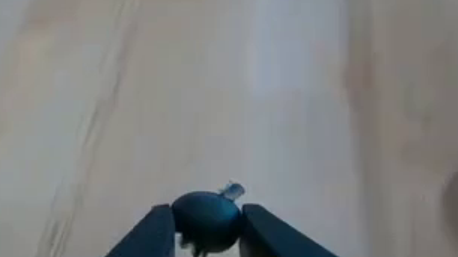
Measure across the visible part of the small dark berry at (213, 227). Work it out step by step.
True size ≈ 1.3 cm
Opposite edges: (206, 192), (218, 252)
Size in the image = √((218 - 206)² + (252 - 192)²) = 61 px
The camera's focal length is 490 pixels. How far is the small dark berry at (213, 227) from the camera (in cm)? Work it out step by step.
Distance from the camera = focal length · true size / size in the image = 490 · 1.3 / 61 = 10.4 cm
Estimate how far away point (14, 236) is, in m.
0.133
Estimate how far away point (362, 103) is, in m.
0.159
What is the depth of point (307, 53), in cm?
17.4
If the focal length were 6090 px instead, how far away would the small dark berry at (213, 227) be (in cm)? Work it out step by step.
Distance from the camera = focal length · true size / size in the image = 6090 · 1.3 / 61 = 129.8 cm
